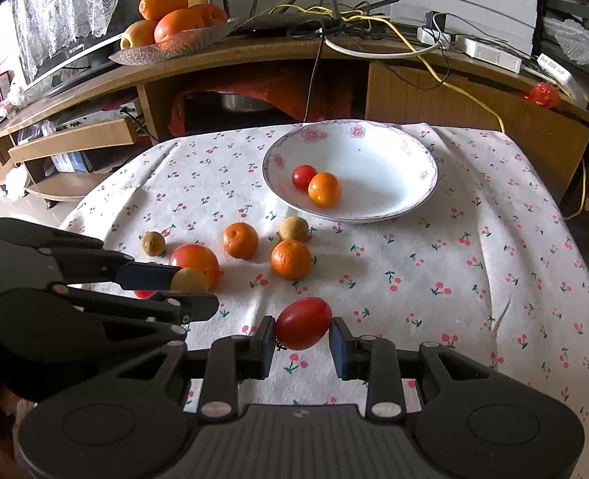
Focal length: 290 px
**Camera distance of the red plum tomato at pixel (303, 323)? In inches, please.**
About 5.0 in from the camera.

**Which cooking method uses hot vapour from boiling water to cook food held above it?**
Steaming

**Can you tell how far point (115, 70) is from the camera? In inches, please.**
Approximately 19.4 in.

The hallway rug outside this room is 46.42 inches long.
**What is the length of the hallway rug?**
The hallway rug is 46.42 inches long.

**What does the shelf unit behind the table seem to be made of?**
Wood

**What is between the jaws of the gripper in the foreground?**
A red, oval tomato

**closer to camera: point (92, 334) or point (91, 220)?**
Point (92, 334), it seems.

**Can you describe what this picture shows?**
A black robotic gripper works over a table with a patterned cloth, where small round fruits or vegetables lie near a white bowl, with a cluttered shelf unit behind.

